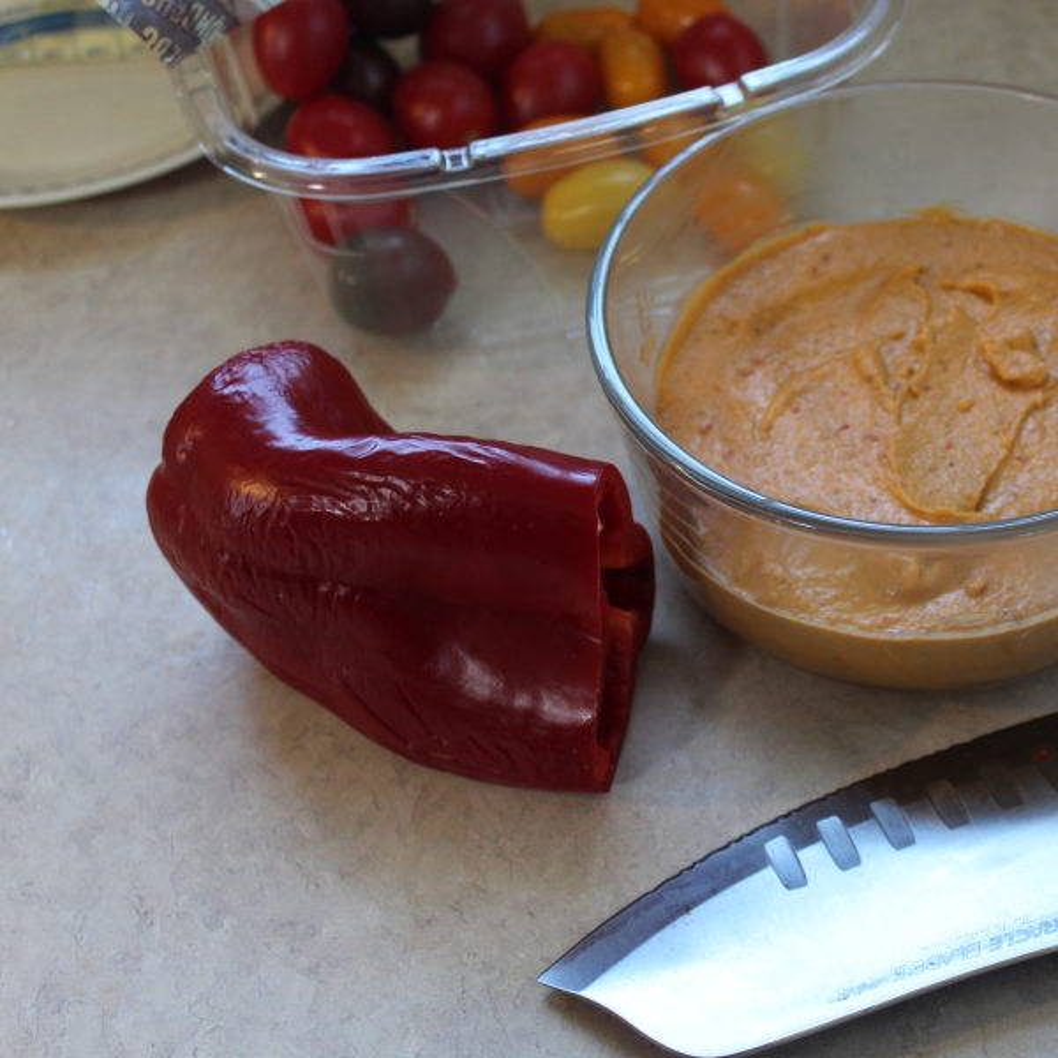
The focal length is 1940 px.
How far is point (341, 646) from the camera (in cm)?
39.8
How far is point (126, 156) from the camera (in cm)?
54.0
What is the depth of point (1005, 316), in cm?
43.4
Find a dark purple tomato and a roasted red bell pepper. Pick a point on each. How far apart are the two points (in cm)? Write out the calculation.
Dark purple tomato: pixel (390, 281), depth ≈ 47.6 cm
Roasted red bell pepper: pixel (411, 572), depth ≈ 39.1 cm
Difference across the image ≈ 7.0 cm
Depth difference = 47.6 - 39.1 = 8.5 cm
Straight-line distance = sqrt(difference across the image^2 + depth difference^2) = sqrt(7.0^2 + 8.5^2) = 11.0 cm
